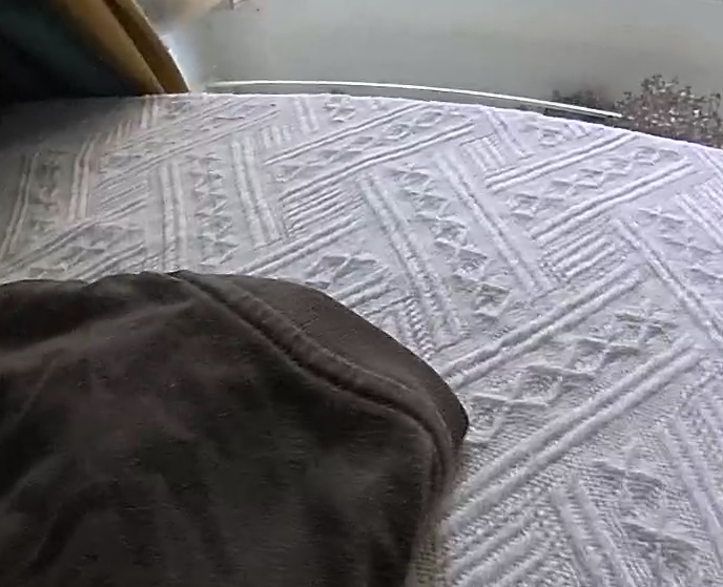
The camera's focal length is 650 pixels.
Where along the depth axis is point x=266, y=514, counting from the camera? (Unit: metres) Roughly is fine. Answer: 0.11 m
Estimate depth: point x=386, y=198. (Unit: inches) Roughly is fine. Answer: 9 in
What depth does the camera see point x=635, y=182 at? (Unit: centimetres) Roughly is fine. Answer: 23 cm
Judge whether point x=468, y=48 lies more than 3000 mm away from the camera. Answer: no
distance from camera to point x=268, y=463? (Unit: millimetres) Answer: 118 mm
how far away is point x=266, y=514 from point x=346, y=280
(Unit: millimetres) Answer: 97 mm
